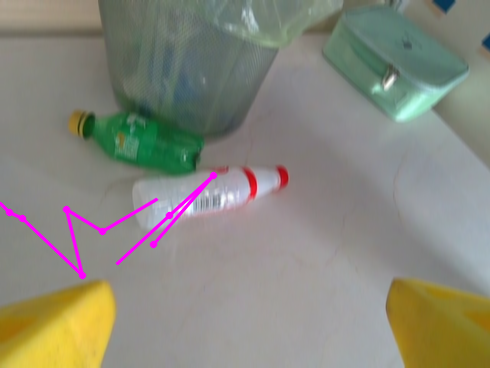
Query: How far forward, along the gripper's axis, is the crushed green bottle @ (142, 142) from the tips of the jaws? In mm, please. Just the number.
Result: 268
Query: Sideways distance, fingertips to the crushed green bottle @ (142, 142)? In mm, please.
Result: left 125
